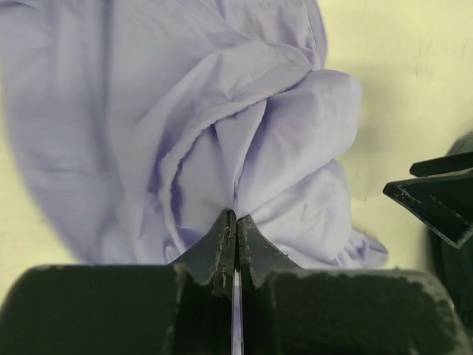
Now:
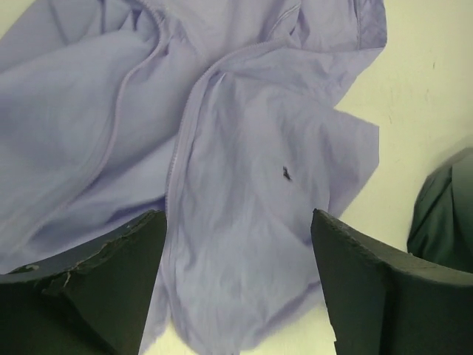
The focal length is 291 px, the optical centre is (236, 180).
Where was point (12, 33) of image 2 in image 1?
out of view
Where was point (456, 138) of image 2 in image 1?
out of view
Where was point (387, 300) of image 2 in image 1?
on the gripper
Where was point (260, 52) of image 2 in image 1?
out of view
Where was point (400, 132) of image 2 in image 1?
[426, 84]
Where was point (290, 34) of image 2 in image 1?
out of view
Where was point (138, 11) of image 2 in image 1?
out of view
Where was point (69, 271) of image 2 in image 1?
on the gripper
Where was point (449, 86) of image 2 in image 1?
out of view
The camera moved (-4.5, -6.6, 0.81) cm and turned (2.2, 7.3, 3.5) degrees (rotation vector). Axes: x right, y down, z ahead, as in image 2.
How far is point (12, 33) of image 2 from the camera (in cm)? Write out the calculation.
Same point in image 1: out of view, so can't triangulate
Estimated depth ~ 25.0 cm
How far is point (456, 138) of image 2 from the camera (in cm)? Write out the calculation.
Same point in image 1: out of view, so can't triangulate
Estimated depth ~ 53.6 cm
